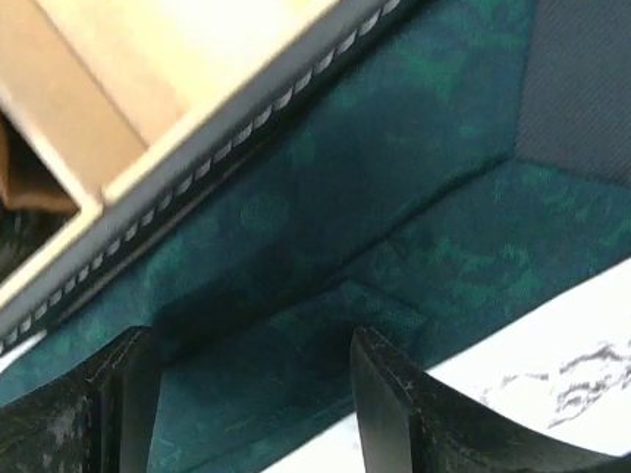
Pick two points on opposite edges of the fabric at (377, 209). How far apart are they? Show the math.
True size ≈ 7.3 cm
Edges: (298, 118), (485, 335)
Size in the image = √((485 - 298)² + (335 - 118)²) = 286 px
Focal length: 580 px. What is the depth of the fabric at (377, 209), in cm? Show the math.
Distance = focal length × true size / size in the image = 580 × 7.3 / 286 = 14.8 cm
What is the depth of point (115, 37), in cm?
13.8
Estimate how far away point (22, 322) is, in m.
0.119
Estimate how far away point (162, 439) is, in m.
0.168
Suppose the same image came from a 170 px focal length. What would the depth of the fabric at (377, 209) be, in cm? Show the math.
Distance = focal length × true size / size in the image = 170 × 7.3 / 286 = 4.3 cm
